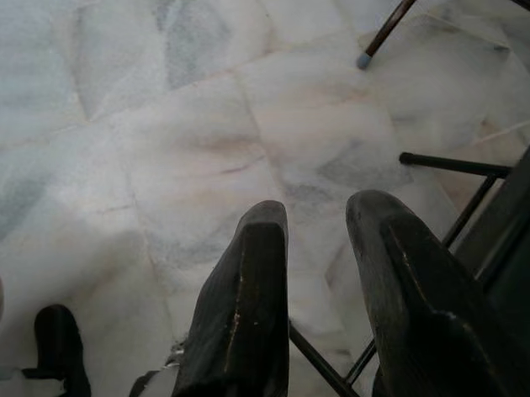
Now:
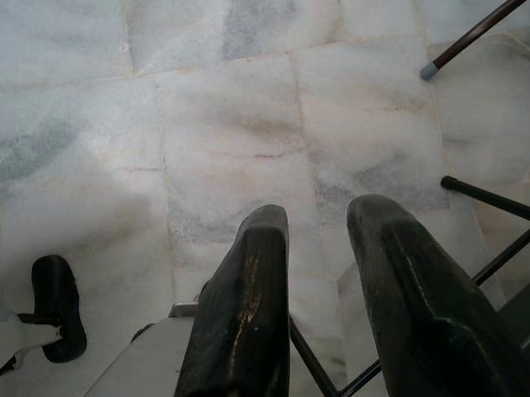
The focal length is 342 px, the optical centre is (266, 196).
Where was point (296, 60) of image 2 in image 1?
[239, 75]
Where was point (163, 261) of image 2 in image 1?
[152, 293]
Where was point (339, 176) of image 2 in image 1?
[303, 174]
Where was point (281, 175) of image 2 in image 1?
[248, 185]
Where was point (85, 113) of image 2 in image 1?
[47, 167]
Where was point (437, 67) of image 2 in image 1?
[370, 55]
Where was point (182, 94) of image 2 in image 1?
[139, 130]
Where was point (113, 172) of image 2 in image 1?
[86, 218]
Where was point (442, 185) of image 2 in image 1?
[401, 162]
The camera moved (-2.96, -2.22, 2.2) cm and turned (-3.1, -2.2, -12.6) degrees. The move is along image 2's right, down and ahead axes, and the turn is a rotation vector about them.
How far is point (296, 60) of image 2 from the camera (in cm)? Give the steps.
Same point in image 1: (239, 75)
Lens distortion: small
Corrected for the turn = (239, 75) rotated by (3.1, 2.2, 12.6) degrees = (281, 52)
Shift in x = 281 - 296 = -15 px
Pixels from centre = 281 - 266 = 15 px
Depth = (focal length × move right - pixels from centre × move ahead) / shift = (342 × (-2.96) - 15 × 2.2) / (-15) = (-1012.32 - 33) / (-15) = -1045.32 / (-15) = 69.7 cm
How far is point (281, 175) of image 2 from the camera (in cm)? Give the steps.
Same point in image 1: (248, 185)
Lens distortion: small
Corrected for the turn = (248, 185) rotated by (3.1, 2.2, 12.6) degrees = (266, 164)
Shift in x = 266 - 281 = -15 px
Pixels from centre = 266 - 266 = 0 px
Depth = (focal length × move right - pixels from centre × move ahead) / shift = (342 × (-2.96) - 0 × 2.2) / (-15) = (-1012.32 - 0) / (-15) = -1012.32 / (-15) = 67.5 cm
